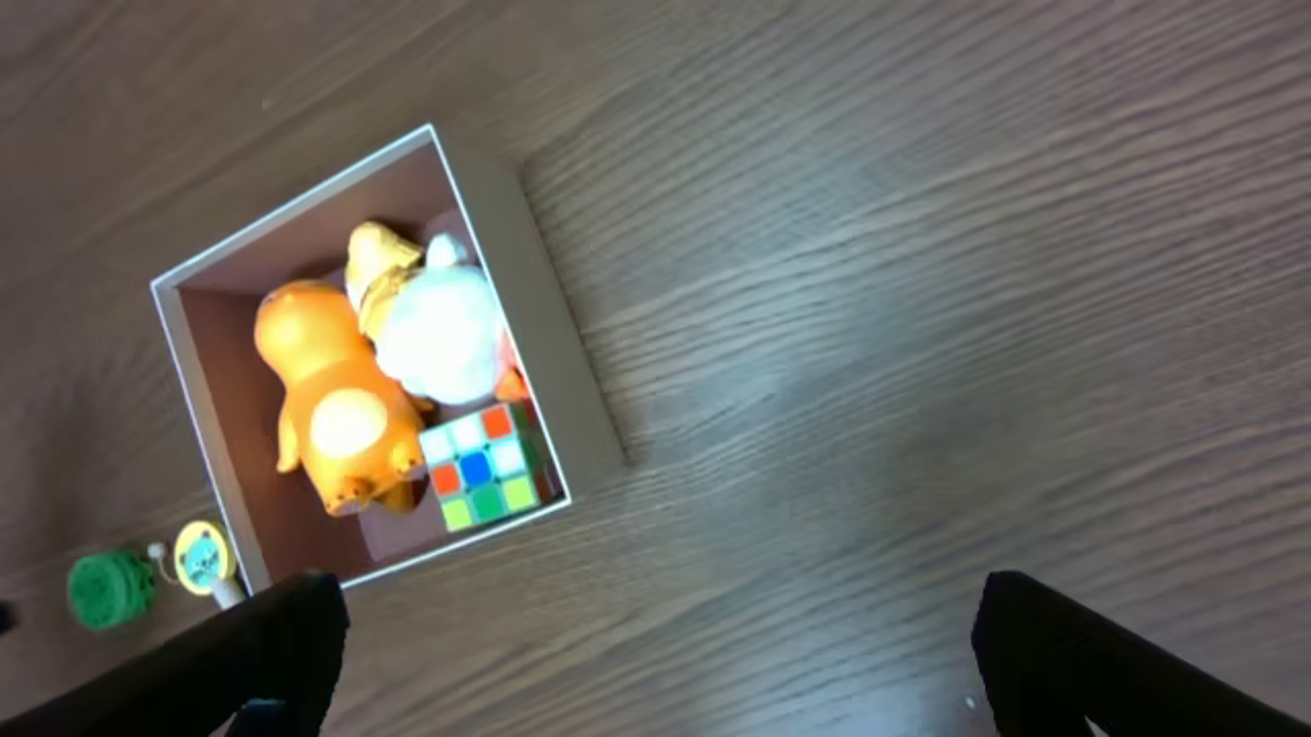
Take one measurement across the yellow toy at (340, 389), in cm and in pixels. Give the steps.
Real size ≈ 13.2 cm
Edges: (322, 283), (360, 505)
Size in pixels = √((360 − 322)² + (505 − 283)²) = 225 px
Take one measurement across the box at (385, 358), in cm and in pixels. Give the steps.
Real size ≈ 21.6 cm
Edges: (195, 429), (562, 293)
Size in pixels = √((562 − 195)² + (429 − 293)²) = 391 px
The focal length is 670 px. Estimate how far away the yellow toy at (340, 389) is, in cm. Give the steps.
Distance from the camera = focal length × real size ÷ size in pixels = 670 × 13.2 ÷ 225 = 39.3 cm
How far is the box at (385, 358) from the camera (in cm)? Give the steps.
Distance from the camera = focal length × real size ÷ size in pixels = 670 × 21.6 ÷ 391 = 37.0 cm
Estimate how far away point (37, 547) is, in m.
0.51
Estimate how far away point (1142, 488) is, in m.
0.32
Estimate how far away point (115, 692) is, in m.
0.06
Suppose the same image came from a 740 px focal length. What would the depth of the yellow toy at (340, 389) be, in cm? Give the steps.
Distance from the camera = focal length × real size ÷ size in pixels = 740 × 13.2 ÷ 225 = 43.4 cm
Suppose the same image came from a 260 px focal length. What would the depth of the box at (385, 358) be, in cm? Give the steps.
Distance from the camera = focal length × real size ÷ size in pixels = 260 × 21.6 ÷ 391 = 14.4 cm
